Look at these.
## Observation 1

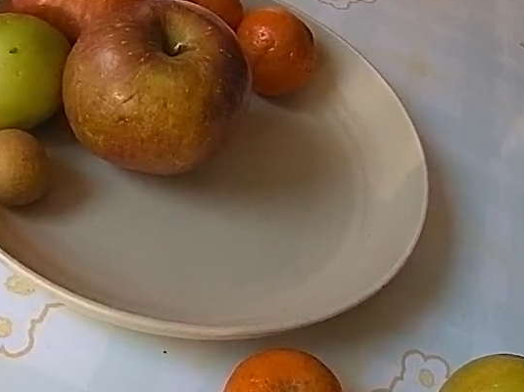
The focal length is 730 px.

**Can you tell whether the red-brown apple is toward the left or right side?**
left

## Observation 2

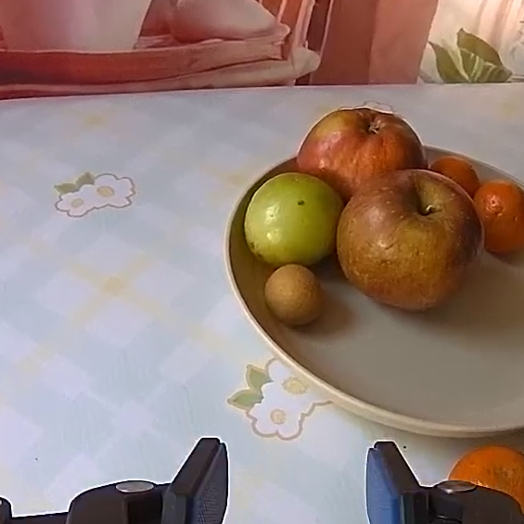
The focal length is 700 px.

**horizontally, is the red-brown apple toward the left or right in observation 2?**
right

